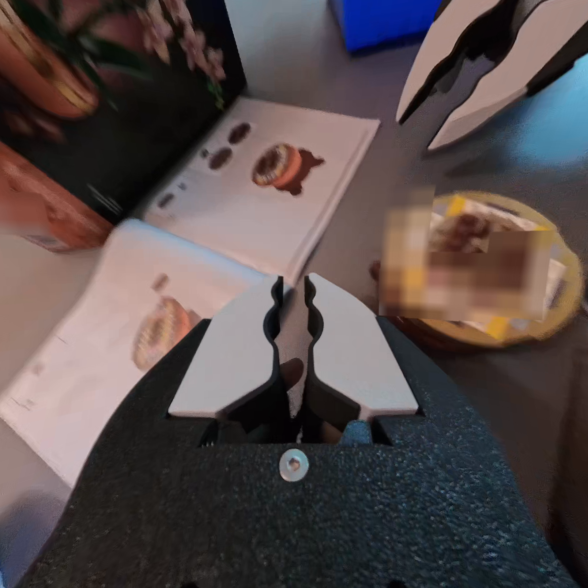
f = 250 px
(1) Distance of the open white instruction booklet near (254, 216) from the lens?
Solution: around 0.232 m
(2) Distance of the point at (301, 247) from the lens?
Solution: around 0.211 m
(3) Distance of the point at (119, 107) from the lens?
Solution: around 0.211 m
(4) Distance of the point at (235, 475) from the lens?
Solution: around 0.048 m
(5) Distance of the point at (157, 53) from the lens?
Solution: around 0.215 m
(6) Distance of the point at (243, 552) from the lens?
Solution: around 0.039 m
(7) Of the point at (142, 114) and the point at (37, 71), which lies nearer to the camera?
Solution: the point at (37, 71)
